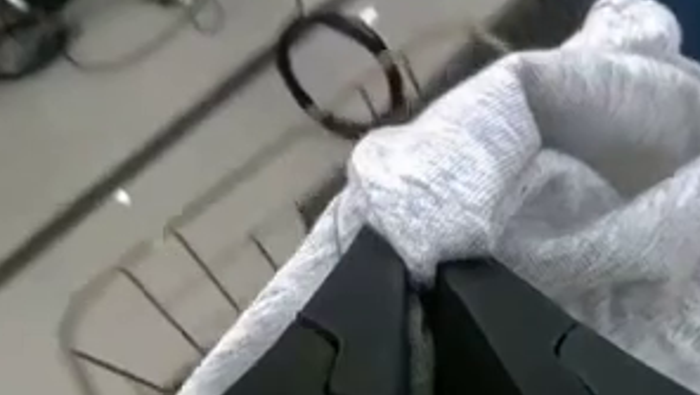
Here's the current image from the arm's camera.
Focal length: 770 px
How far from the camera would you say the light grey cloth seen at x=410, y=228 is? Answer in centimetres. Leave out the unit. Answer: 9
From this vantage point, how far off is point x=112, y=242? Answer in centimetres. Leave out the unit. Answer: 163
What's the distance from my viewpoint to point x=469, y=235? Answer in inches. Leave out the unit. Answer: 4
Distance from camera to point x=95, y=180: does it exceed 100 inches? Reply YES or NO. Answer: NO.
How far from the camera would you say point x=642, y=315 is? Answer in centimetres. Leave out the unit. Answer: 12
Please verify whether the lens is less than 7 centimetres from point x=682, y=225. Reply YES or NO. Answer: NO.
